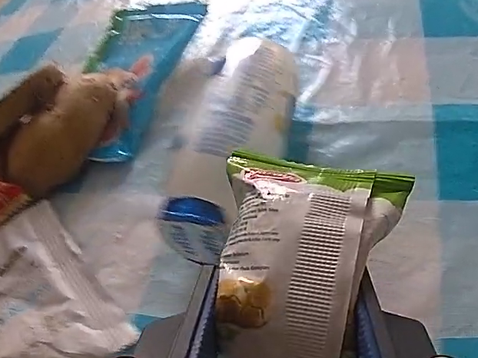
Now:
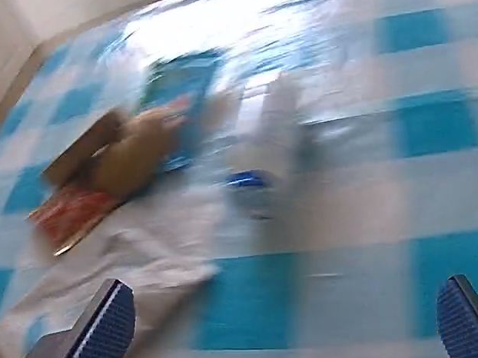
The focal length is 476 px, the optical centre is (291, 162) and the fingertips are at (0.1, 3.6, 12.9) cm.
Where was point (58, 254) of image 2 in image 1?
out of view
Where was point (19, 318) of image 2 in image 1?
out of view
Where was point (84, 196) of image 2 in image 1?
out of view
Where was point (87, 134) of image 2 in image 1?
[5, 97]
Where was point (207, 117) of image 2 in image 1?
[173, 91]
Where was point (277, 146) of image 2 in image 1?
[250, 159]
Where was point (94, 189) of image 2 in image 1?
[4, 176]
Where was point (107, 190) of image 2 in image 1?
[18, 181]
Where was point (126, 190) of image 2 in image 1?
[46, 183]
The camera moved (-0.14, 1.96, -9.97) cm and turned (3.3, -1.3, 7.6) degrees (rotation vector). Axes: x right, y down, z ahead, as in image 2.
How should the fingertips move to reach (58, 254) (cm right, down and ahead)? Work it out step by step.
In image 1: out of view, so can't triangulate
Depth: about 29.4 cm
Right of the camera: about -16.0 cm
Down from the camera: about 6.3 cm
Offset = (right, down, depth) - fingertips = (-16.0, 6.3, 29.4) - (0.1, 3.6, 12.9) = (-16.1, 2.7, 16.5) cm
Would the fingertips close on that exact spot? no
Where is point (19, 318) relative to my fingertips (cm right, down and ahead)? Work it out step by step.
In image 1: out of view, so can't triangulate
Depth: about 25.2 cm
Right of the camera: about -17.1 cm
Down from the camera: about 9.8 cm
Offset = (right, down, depth) - fingertips = (-17.1, 9.8, 25.2) - (0.1, 3.6, 12.9) = (-17.2, 6.2, 12.3) cm
Would the fingertips close on that exact spot? no
